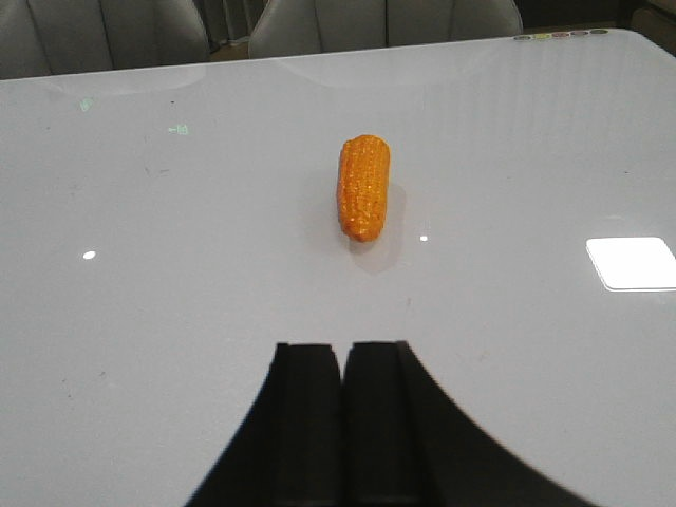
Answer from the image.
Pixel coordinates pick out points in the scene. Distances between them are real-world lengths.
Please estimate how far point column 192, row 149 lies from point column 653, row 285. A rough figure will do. The straight-line distance between point column 192, row 149 and point column 653, row 285 is 18 inches.
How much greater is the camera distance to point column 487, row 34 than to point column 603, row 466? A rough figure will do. The distance from the camera to point column 487, row 34 exceeds that to point column 603, row 466 by 26 inches.
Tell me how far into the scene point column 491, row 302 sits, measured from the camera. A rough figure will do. The camera's distance to point column 491, row 302 comes out to 13 inches.
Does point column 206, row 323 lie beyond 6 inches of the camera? yes
